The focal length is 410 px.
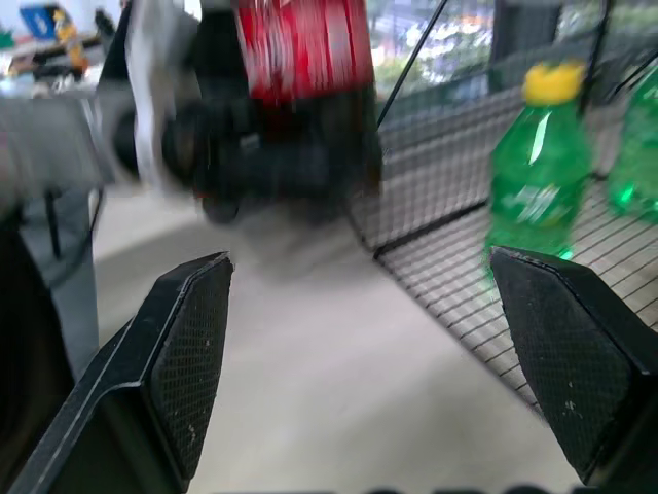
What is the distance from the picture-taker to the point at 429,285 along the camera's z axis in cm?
32.3

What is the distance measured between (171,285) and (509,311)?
2.88 inches

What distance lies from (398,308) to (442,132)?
0.773ft

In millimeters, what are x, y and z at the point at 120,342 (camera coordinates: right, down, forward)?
(-32, 15, 63)

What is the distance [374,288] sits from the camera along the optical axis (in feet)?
1.08

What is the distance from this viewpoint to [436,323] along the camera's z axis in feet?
0.95

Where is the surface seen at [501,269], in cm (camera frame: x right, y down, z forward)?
(4.2, 0.5, 9.5)

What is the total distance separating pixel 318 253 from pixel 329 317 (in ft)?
0.27

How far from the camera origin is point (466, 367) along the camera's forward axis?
0.26 m

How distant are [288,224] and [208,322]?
34.1 centimetres

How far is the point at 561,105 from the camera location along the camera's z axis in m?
0.23

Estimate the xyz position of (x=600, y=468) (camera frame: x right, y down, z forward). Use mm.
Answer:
(45, 36, 65)

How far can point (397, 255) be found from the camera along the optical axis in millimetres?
357

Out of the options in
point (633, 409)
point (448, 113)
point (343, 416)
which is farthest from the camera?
point (448, 113)

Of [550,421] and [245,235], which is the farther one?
[245,235]

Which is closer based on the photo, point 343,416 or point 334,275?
point 343,416

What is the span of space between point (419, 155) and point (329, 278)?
0.20 m

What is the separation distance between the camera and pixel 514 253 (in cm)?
8.9

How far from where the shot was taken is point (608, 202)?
0.37 m

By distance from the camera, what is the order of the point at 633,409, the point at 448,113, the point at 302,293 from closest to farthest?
the point at 633,409 → the point at 302,293 → the point at 448,113

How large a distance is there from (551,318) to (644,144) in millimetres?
338

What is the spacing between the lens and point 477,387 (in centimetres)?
24.5
